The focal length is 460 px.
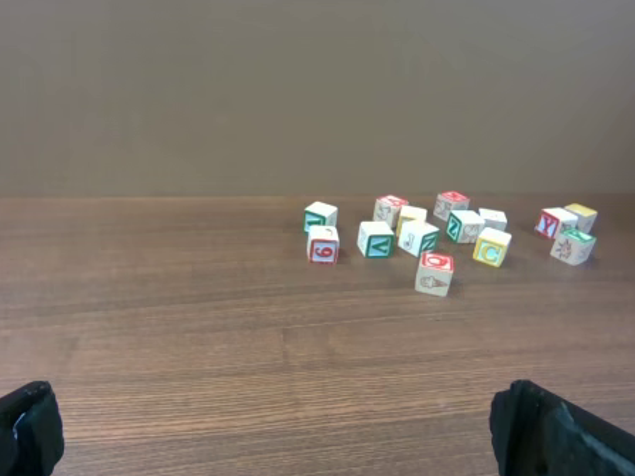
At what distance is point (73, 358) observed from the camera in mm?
333

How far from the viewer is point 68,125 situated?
0.54 meters

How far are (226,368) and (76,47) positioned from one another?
40.5 centimetres

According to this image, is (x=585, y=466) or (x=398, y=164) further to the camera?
(x=398, y=164)

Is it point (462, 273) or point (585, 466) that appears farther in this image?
point (462, 273)

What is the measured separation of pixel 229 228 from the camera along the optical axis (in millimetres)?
538

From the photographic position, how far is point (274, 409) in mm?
314

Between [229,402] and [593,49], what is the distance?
65.2cm

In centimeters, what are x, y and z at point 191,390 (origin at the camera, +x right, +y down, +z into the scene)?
(-9.0, 10.8, 32.1)

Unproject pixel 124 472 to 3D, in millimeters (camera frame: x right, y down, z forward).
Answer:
(-114, 138, 260)

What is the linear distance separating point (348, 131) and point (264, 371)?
377 mm

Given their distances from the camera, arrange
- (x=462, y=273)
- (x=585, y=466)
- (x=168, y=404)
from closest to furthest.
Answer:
(x=585, y=466), (x=168, y=404), (x=462, y=273)

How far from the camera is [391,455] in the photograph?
293 mm

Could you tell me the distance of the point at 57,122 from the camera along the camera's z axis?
53.2 centimetres

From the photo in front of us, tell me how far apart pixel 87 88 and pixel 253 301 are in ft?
1.09

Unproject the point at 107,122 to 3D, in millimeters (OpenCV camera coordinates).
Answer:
(-257, -140, 545)

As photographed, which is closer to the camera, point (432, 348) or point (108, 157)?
point (432, 348)

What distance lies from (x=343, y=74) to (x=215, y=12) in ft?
0.56

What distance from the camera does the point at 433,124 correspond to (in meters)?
0.64

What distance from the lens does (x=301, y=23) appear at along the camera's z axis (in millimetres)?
543

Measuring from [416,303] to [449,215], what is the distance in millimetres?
168

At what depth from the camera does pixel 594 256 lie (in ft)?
1.85

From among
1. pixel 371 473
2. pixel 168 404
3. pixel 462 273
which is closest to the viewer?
pixel 371 473
